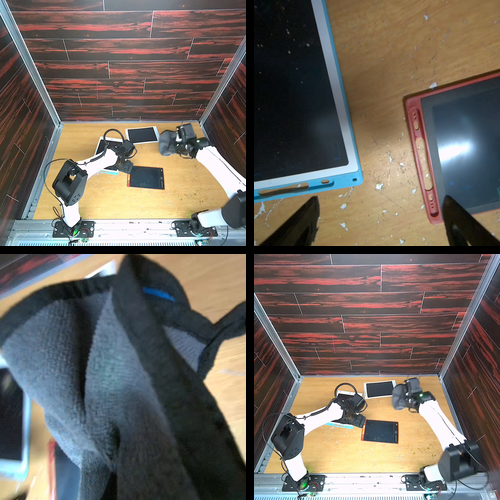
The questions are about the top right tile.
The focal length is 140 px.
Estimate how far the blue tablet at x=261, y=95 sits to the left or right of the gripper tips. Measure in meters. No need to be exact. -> Around 0.11 m left.
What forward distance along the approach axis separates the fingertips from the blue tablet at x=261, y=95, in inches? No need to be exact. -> The blue tablet at x=261, y=95 is 3 in ahead.
